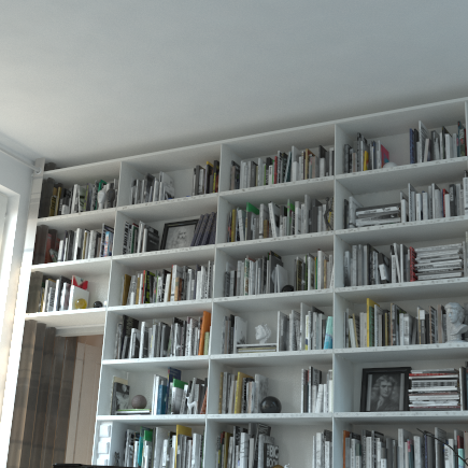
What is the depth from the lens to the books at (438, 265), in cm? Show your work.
Edges: (416, 267), (461, 264)
Real size across the line of sight ≈ 26.8 cm
Size in pixels = √((461 − 416)² + (267 − 264)²) = 45 px
Focal length ≈ 950 px
Depth = focal length × real size ÷ size in pixels = 950 × 26.8 ÷ 45 = 565.8 cm
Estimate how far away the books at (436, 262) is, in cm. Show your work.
Edges: (417, 262), (461, 261)
Real size across the line of sight ≈ 26.3 cm
Size in pixels = √((461 − 417)² + (262 − 261)²) = 44 px
Depth = focal length × real size ÷ size in pixels = 950 × 26.3 ÷ 44 = 567.8 cm
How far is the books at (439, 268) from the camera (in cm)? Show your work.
Edges: (416, 271), (463, 268)
Real size across the line of sight ≈ 28.3 cm
Size in pixels = √((463 − 416)² + (271 − 268)²) = 47 px
Depth = focal length × real size ÷ size in pixels = 950 × 28.3 ÷ 47 = 572.0 cm
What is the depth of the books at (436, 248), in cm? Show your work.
Edges: (416, 252), (461, 246)
Real size across the line of sight ≈ 27.2 cm
Size in pixels = √((461 − 416)² + (252 − 246)²) = 45 px
Depth = focal length × real size ÷ size in pixels = 950 × 27.2 ÷ 45 = 574.2 cm
